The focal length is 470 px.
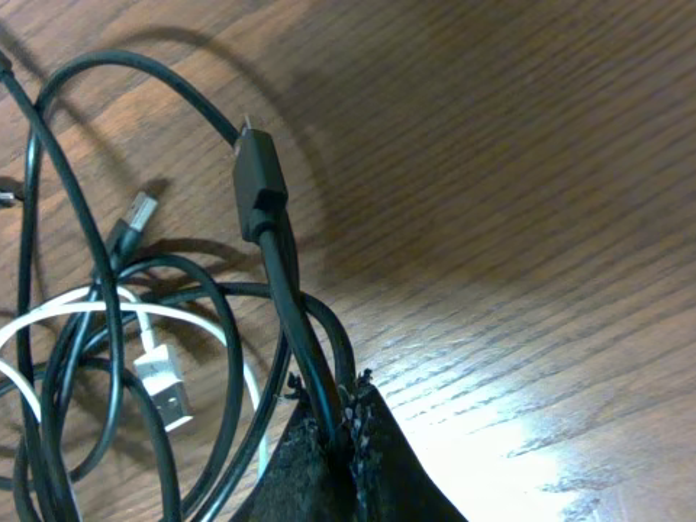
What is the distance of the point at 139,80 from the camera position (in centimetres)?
17.2

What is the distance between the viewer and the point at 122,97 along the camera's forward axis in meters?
0.173

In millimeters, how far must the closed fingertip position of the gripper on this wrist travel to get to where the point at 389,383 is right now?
68

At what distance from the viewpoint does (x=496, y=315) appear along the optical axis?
0.503ft

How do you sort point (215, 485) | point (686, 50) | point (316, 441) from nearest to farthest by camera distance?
1. point (316, 441)
2. point (686, 50)
3. point (215, 485)

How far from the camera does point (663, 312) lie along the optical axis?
145 millimetres

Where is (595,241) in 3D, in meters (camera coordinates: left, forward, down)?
(-0.076, 0.147, -0.006)

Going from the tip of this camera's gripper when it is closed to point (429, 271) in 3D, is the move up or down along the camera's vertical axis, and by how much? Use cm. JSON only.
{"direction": "up", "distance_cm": 3.1}

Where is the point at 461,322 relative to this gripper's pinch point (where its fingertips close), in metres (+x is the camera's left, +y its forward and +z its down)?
(-0.041, 0.061, -0.014)

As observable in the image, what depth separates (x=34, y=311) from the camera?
176mm

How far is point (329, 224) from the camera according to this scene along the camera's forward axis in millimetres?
162

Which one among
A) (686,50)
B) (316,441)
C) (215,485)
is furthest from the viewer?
(215,485)

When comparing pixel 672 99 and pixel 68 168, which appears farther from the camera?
pixel 68 168

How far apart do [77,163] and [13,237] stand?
42 mm

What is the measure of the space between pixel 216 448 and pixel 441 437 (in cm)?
7.7

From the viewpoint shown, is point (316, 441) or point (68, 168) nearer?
point (316, 441)

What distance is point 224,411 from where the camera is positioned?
0.170m

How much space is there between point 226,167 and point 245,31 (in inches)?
1.90

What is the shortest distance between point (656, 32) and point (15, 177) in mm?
232

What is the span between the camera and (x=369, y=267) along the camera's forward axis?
6.29 inches

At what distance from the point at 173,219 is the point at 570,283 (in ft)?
0.452

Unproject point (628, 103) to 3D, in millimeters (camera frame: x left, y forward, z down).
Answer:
(-85, 144, -48)

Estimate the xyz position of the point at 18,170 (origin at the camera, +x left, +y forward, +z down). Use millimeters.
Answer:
(133, 182, -36)

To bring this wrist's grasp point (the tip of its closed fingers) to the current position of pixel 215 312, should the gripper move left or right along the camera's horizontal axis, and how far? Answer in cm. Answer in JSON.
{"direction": "left", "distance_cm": 4.4}

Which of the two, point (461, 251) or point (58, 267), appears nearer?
point (461, 251)

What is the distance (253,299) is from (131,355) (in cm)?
5.4

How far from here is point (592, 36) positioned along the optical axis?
14.5 centimetres
